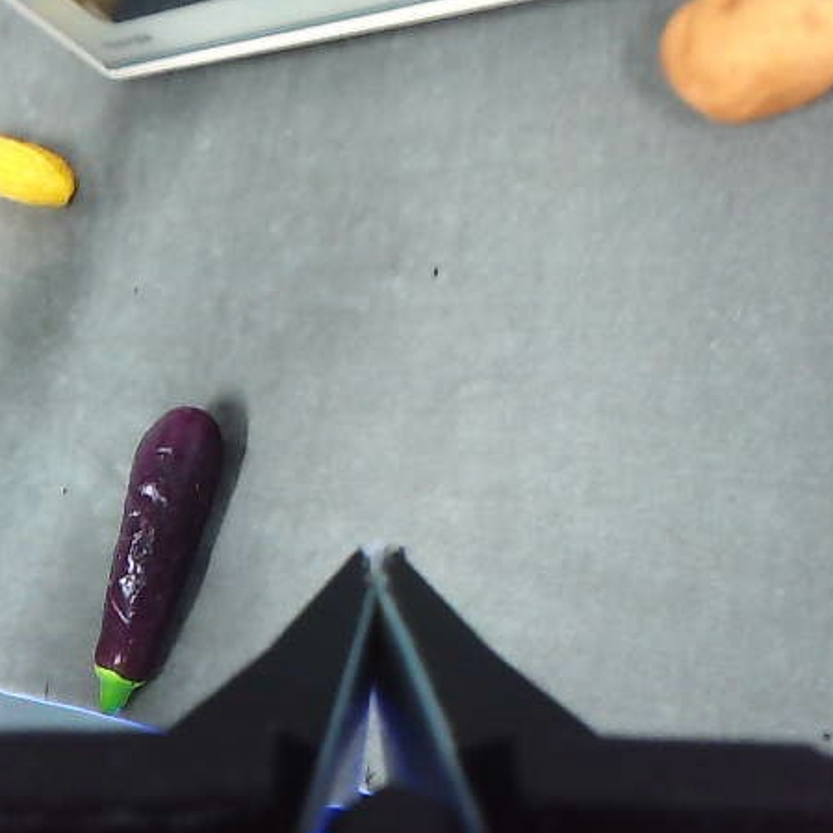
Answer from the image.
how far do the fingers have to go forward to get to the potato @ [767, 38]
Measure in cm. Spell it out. twenty-five centimetres
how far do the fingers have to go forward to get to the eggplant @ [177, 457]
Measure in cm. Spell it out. twenty-nine centimetres
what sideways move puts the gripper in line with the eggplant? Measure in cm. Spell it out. left by eleven centimetres
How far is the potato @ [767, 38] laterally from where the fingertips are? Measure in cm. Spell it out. right by fifteen centimetres
